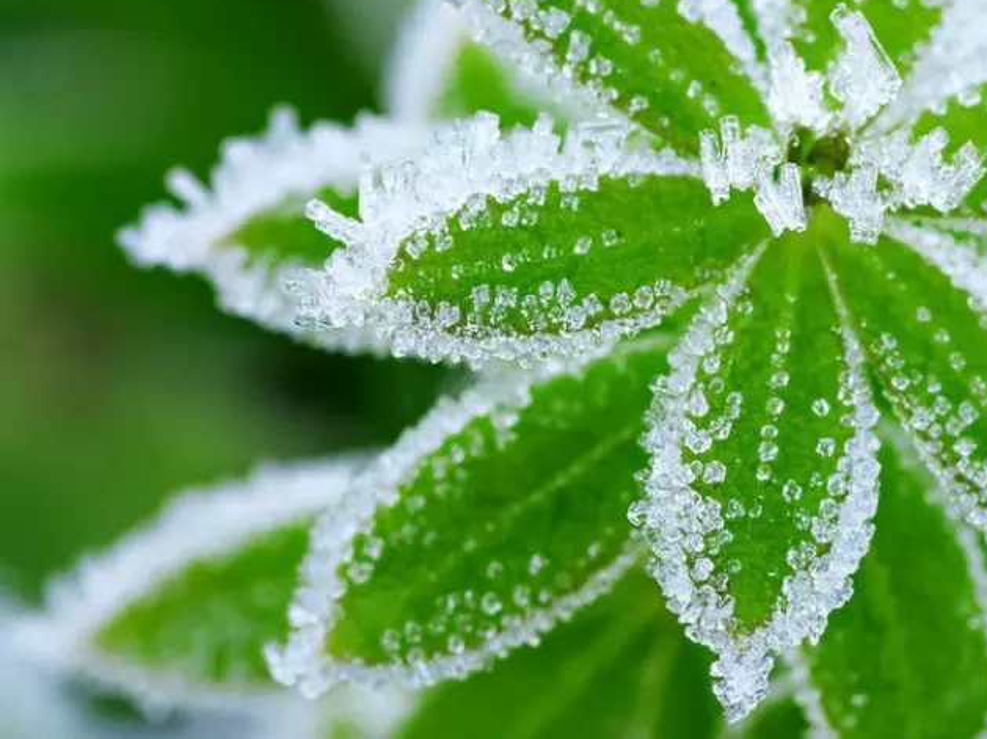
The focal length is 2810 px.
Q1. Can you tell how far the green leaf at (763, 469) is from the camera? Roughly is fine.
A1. 15 cm

